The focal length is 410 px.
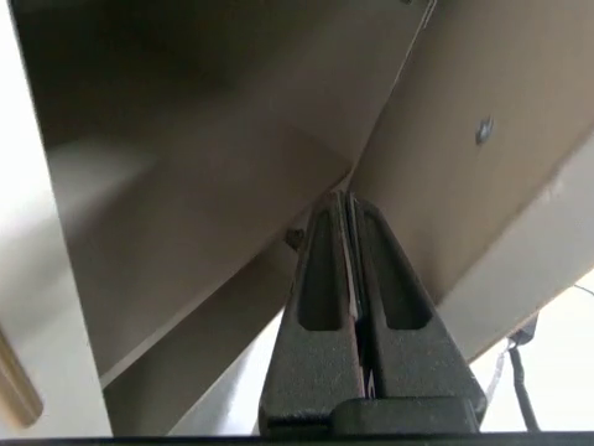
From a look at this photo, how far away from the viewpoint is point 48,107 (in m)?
0.438

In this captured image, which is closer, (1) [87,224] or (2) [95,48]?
(1) [87,224]

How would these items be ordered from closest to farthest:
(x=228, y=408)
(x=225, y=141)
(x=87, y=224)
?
(x=87, y=224) → (x=225, y=141) → (x=228, y=408)

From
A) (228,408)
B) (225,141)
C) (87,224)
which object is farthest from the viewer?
(228,408)

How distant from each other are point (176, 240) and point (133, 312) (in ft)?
0.259

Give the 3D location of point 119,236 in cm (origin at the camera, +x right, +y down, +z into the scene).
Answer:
(-15.2, 1.1, 35.3)

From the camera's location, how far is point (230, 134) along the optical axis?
1.620 feet

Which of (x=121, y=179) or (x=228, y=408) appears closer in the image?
(x=121, y=179)

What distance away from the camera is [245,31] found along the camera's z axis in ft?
1.649

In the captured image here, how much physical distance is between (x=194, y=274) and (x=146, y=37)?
1.326ft

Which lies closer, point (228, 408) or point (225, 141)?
point (225, 141)

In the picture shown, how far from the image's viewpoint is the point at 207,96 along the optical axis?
21.05 inches

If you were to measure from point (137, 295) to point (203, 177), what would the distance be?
0.504 ft

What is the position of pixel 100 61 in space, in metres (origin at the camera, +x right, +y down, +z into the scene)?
(-0.248, -0.205, 0.522)

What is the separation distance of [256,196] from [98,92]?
231 mm

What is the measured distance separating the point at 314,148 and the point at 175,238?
0.236 meters

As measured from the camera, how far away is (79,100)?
460mm

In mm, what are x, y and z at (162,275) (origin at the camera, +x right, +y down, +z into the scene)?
(-110, 44, 338)

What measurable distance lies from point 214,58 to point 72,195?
0.280 m

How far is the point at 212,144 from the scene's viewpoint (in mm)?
471

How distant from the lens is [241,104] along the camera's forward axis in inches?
21.42

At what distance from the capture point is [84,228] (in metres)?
0.348

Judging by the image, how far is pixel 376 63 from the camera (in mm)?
447
